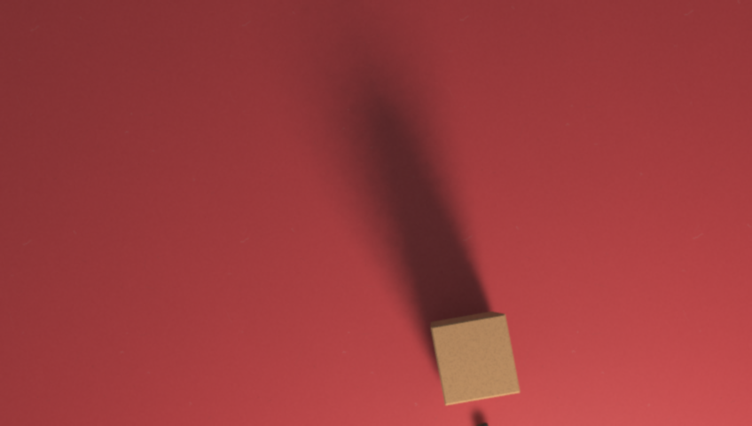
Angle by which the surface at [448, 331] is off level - 0°
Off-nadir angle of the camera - 7°
